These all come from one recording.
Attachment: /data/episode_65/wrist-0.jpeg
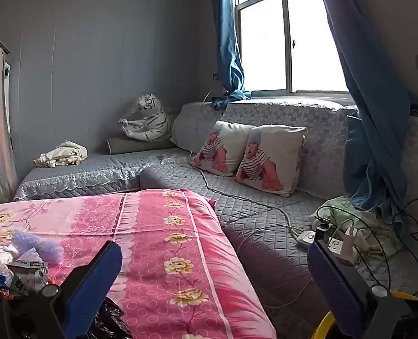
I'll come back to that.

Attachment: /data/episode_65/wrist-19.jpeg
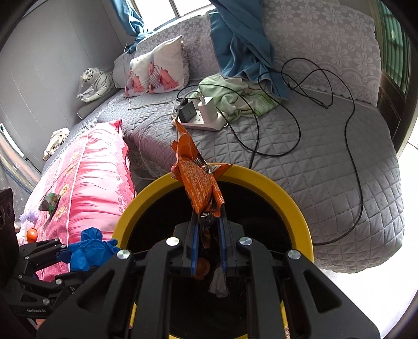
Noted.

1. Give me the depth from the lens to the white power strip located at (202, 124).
Depth: 47.3 centimetres.
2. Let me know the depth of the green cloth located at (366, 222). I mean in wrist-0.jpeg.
About 60.7 centimetres from the camera.
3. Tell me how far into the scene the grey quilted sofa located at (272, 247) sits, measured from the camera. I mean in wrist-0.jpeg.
Looks like 63.7 centimetres.
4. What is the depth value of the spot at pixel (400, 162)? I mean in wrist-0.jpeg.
It's roughly 69.7 centimetres from the lens.
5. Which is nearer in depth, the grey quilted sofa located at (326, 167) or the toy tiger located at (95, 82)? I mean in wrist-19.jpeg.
It's the grey quilted sofa.
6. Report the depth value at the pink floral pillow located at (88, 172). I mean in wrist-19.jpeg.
Around 33.9 centimetres.
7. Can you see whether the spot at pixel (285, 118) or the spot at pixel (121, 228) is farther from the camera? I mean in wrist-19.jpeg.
I think the spot at pixel (285, 118).
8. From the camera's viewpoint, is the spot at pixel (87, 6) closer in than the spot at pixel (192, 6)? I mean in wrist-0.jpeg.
Yes
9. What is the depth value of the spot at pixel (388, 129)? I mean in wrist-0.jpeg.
Estimated at 72.5 centimetres.
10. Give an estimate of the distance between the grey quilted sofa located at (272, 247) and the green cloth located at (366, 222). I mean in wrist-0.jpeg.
Estimated: 32.9 centimetres.
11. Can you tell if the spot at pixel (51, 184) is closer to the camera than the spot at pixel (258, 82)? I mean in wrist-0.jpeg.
Yes
